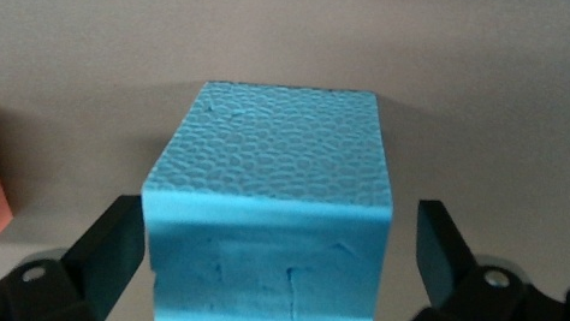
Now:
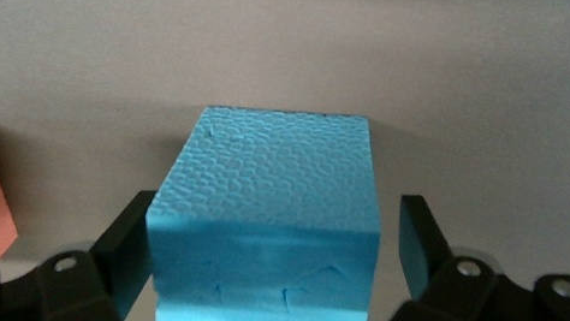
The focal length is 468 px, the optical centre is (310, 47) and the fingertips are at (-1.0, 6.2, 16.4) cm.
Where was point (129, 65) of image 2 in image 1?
[125, 39]
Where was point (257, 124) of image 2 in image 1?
[260, 99]
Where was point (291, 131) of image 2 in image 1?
[295, 106]
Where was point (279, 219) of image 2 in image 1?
[284, 194]
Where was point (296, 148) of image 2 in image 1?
[301, 123]
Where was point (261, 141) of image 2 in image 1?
[264, 116]
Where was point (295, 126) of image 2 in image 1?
[299, 101]
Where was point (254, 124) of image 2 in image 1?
[256, 99]
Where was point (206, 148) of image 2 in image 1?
[205, 122]
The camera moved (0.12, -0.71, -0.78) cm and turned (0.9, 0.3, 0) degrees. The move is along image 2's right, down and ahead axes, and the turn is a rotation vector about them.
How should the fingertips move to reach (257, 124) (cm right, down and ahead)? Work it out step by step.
In image 1: (260, 99)
Lens distortion: small
Corrected for the turn = (260, 99) rotated by (-0.9, -0.3, 0) degrees = (257, 106)
Disparity in y = 106 − 124 = -18 px
Pixels from centre = 106 − 47 = 59 px
Depth = (focal length × move down − pixels from centre × move ahead) ÷ disparity = (468 × (-0.71) − 59 × (-0.78)) ÷ (-18) = (-332.28 − (-46.02)) ÷ (-18) = -286.26 ÷ (-18) = 15.9 cm
Right of the camera = (x − centre x) × depth ÷ focal length = (257 − 310) × 15.9 ÷ 468 = -1.8 cm
Down from the camera = (y − centre y) × depth ÷ focal length = (124 − 47) × 15.9 ÷ 468 = 2.6 cm
Offset = (right, down, depth) − fingertips = (-1.8, 2.6, 15.9) − (-1.0, 6.2, 16.4) = (-0.8, -3.6, -0.5) cm
Would closing now pinch that exact spot? no
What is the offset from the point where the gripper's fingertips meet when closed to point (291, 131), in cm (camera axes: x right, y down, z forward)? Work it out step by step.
In image 1: (295, 106)
Lens distortion: small
Corrected for the turn = (295, 106) rotated by (-0.9, -0.3, 0) degrees = (293, 113)
Disparity in y = 113 − 131 = -18 px
Pixels from centre = 113 − 47 = 66 px
Depth = (focal length × move down − pixels from centre × move ahead) ÷ disparity = (468 × (-0.71) − 66 × (-0.78)) ÷ (-18) = (-332.28 − (-51.48)) ÷ (-18) = -280.8 ÷ (-18) = 15.6 cm
Right of the camera = (x − centre x) × depth ÷ focal length = (291 − 310) × 15.6 ÷ 468 = -0.6 cm
Down from the camera = (y − centre y) × depth ÷ focal length = (131 − 47) × 15.6 ÷ 468 = 2.8 cm
Offset = (right, down, depth) − fingertips = (-0.6, 2.8, 15.6) − (-1.0, 6.2, 16.4) = (0.4, -3.4, -0.8) cm
Would closing now pinch that exact spot? no
